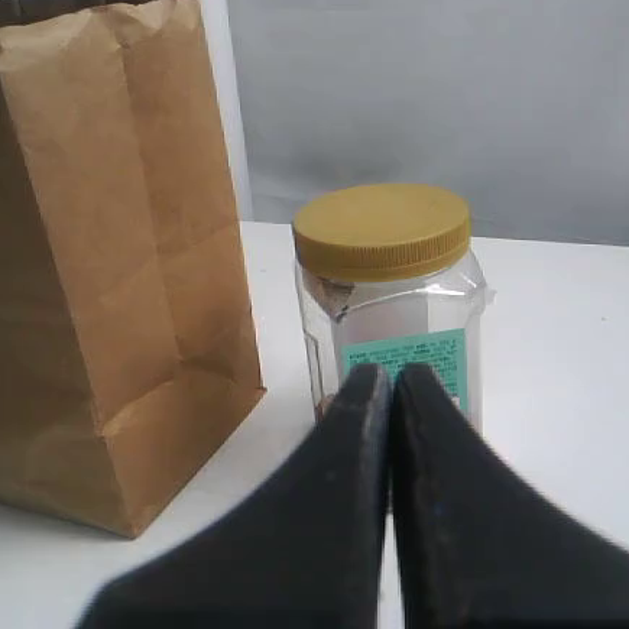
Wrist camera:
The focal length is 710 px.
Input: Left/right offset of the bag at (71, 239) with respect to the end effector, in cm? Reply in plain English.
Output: The arm's lateral step to align the jaws with the bag at (71, 239) is 14.2 cm left.
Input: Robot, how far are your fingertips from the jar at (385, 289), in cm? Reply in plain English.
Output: The distance from the fingertips to the jar at (385, 289) is 22.4 cm.
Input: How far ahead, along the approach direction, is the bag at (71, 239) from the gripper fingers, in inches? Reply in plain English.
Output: The forward offset of the bag at (71, 239) from the gripper's fingertips along the gripper's pointing direction is 8.5 in.
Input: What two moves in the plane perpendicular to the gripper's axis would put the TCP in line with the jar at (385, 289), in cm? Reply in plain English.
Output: To line the gripper up with the jar at (385, 289) in its own frame, it should move 0.3 cm right and 6.3 cm down.
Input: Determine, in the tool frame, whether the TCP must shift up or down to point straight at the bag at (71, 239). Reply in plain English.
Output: In the tool frame, pointing straight at the bag at (71, 239) requires the gripper to move down.
